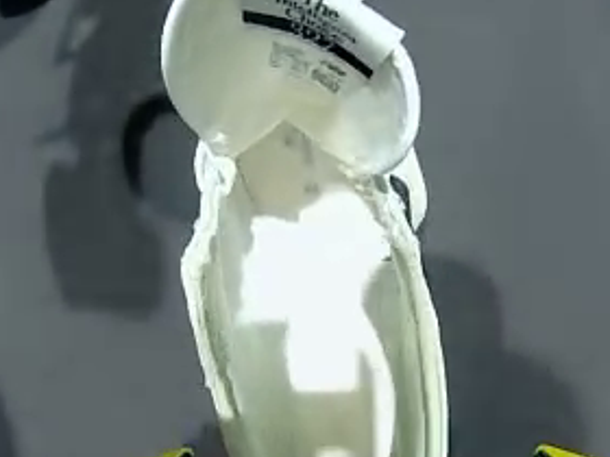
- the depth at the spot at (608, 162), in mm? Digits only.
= 243
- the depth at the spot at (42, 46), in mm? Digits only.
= 319
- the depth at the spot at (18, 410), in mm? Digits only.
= 236
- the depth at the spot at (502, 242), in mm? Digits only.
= 236
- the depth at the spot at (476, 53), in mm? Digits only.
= 273
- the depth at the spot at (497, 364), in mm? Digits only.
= 217
